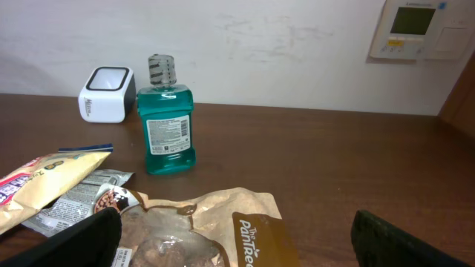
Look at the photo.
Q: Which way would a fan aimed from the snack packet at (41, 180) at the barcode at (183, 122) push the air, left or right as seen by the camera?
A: right
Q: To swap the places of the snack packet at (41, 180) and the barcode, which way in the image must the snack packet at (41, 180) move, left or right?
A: right
